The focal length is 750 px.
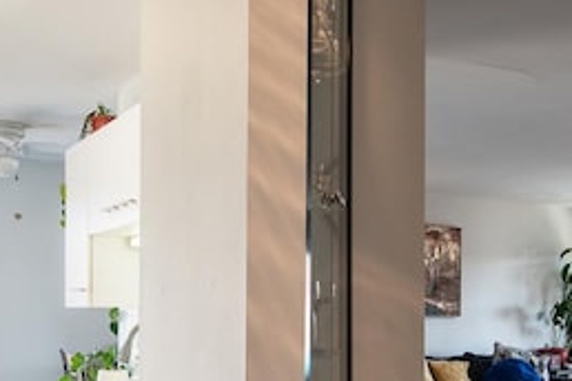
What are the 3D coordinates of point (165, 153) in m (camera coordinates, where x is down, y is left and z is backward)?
(-0.08, 0.28, -1.72)

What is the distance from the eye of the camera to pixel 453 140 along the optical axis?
213 inches

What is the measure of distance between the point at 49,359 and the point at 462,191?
174 inches

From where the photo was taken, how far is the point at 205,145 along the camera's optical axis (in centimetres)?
152

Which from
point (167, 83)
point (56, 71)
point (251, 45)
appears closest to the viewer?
point (251, 45)

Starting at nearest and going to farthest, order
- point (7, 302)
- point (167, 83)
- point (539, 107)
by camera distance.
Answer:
point (167, 83), point (539, 107), point (7, 302)

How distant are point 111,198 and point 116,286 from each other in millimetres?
607

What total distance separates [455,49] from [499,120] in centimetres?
146

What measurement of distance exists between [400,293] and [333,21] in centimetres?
70

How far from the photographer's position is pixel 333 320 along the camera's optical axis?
1723mm

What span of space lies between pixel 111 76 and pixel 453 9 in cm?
169

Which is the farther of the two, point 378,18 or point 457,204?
point 457,204

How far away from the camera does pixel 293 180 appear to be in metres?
1.40

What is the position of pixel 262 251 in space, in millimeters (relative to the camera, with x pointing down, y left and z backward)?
(111, 44, -1341)

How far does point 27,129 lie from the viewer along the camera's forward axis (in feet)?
15.9

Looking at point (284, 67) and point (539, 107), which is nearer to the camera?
point (284, 67)

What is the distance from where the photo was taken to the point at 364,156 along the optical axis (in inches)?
77.1

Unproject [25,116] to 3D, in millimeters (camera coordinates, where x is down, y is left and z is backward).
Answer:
(-445, 1595, -4571)

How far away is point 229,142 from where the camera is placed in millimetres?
1420

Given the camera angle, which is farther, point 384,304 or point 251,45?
point 384,304

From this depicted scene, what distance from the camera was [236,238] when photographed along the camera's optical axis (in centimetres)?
136

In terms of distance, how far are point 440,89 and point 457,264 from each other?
4.09 meters

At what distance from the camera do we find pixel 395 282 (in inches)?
77.1
